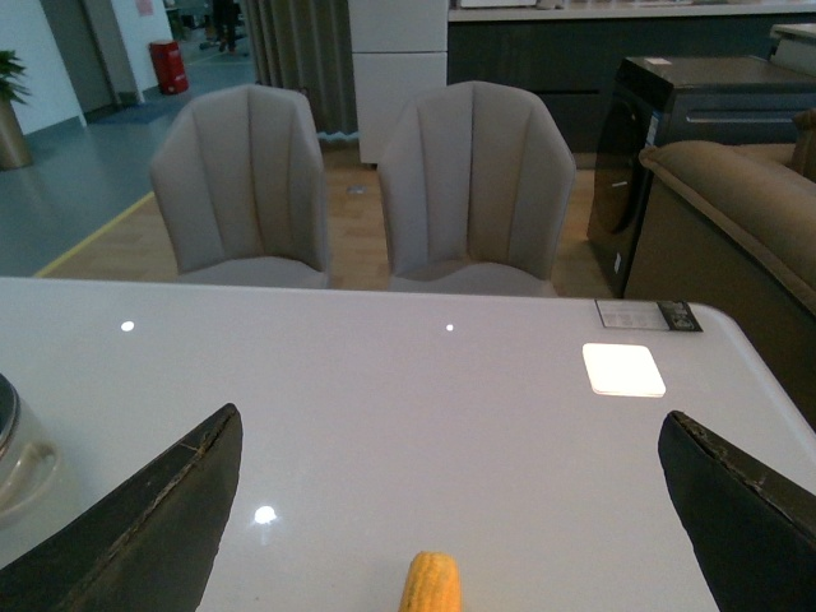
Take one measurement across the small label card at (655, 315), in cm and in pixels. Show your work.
True span: about 13.8 cm
Endpoints: (599, 314), (693, 316)
Span in the image = sqrt((693 - 599)^2 + (316 - 314)^2) = 94 px
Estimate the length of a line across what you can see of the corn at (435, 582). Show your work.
True span: about 3.9 cm
Endpoints: (406, 582), (459, 582)
Span in the image = 459 - 406 = 53 px
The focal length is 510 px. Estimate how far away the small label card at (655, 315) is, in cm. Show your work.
Depth = focal length * true span / span in the image = 510 * 13.8 / 94 = 74.9 cm
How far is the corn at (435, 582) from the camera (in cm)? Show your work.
Depth = focal length * true span / span in the image = 510 * 3.9 / 53 = 37.5 cm
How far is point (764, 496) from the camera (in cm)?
7.5
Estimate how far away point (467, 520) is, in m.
0.46
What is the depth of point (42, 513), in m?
0.38
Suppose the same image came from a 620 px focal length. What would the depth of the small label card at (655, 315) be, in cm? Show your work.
Depth = focal length * true span / span in the image = 620 * 13.8 / 94 = 91.0 cm
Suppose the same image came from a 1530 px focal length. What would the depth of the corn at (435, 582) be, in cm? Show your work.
Depth = focal length * true span / span in the image = 1530 * 3.9 / 53 = 112.6 cm
